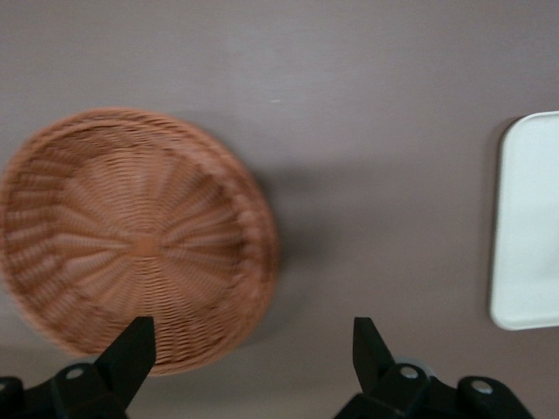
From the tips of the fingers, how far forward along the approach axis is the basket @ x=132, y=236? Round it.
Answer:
~22 centimeters
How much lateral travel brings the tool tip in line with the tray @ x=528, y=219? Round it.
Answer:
right by 30 centimeters
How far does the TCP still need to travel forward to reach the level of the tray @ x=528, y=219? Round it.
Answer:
~24 centimeters
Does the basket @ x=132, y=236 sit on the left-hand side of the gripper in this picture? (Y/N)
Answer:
Y
